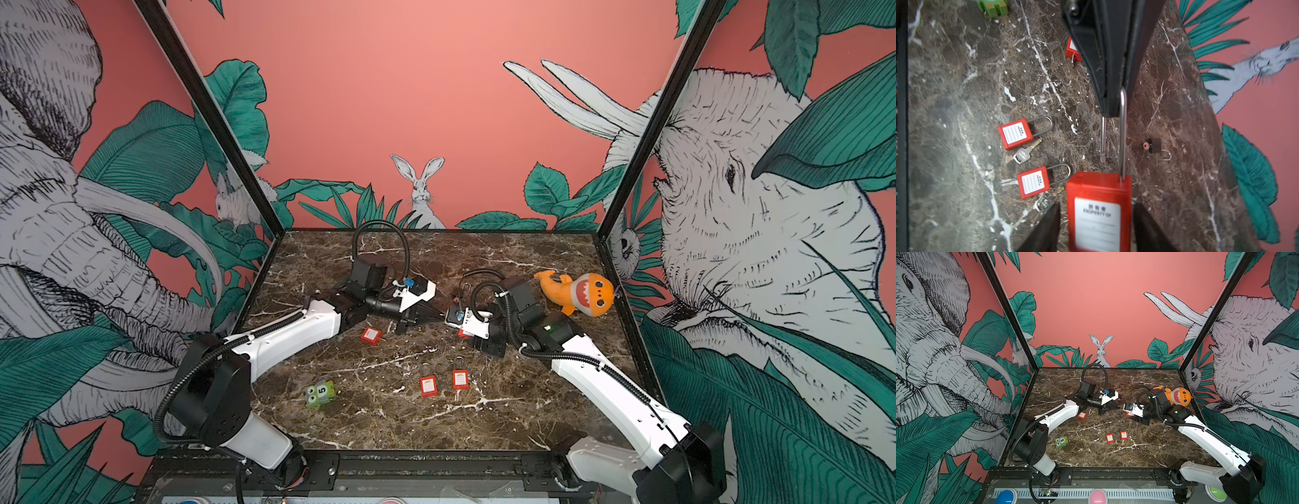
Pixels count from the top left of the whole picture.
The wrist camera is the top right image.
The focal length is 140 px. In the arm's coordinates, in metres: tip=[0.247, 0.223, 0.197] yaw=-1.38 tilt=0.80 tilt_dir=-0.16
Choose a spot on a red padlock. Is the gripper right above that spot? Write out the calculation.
Red padlock: at (1098, 207)
Where the gripper would land: (1094, 210)
Offset right in the image ≈ -0.003 m
Offset up in the image ≈ 0.006 m
Image right, in the arm's axes = (cos(yaw), sin(yaw)) = (cos(-1.38), sin(-1.38)) = (0.190, -0.982)
Image up, in the arm's axes = (-sin(yaw), cos(yaw)) = (0.982, 0.190)
Move = offset right * image right + offset up * image up = -0.003 * (0.190, -0.982) + 0.006 * (0.982, 0.190) = (0.005, 0.004) m
New position = tip + move = (0.247, 0.223) + (0.005, 0.004) = (0.252, 0.227) m
Length of the move = sqrt(0.005^2 + 0.004^2) = 0.006 m
Lined up (within 0.02 m)? 0.006 < 0.02, so yes
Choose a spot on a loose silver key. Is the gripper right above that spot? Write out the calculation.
Loose silver key: at (1023, 153)
Where the gripper would land: (1094, 210)
Offset right in the image ≈ -0.068 m
Offset up in the image ≈ 0.054 m
Image right, in the arm's axes = (cos(yaw), sin(yaw)) = (cos(-1.38), sin(-1.38)) = (0.190, -0.982)
Image up, in the arm's axes = (-sin(yaw), cos(yaw)) = (0.982, 0.190)
Move = offset right * image right + offset up * image up = -0.068 * (0.190, -0.982) + 0.054 * (0.982, 0.190) = (0.040, 0.077) m
New position = tip + move = (0.247, 0.223) + (0.040, 0.077) = (0.287, 0.300) m
Length of the move = sqrt(0.040^2 + 0.077^2) = 0.087 m
Lined up (within 0.02 m)? 0.087 >= 0.02, so no
